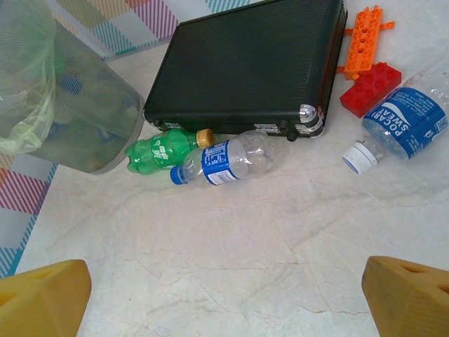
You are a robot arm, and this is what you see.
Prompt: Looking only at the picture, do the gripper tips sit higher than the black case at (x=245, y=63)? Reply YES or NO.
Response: NO.

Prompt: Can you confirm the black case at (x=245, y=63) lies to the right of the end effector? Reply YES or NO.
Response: YES.

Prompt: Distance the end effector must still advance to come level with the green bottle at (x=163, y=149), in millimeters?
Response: 323 millimeters.

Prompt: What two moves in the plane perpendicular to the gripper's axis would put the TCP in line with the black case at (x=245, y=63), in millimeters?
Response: Right by 31 millimeters and up by 35 millimeters.

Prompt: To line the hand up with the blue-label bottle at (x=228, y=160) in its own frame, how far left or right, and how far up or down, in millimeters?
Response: Right by 6 millimeters and down by 73 millimeters.

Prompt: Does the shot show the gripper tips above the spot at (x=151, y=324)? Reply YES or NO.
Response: YES.

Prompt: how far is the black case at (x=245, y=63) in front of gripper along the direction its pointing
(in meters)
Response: 0.346 meters.

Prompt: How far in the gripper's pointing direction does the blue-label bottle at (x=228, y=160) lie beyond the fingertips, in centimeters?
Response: 25.4 centimeters.

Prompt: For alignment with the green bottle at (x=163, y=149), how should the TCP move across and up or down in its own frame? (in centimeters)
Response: Left by 9.1 centimeters and down by 8.6 centimeters.

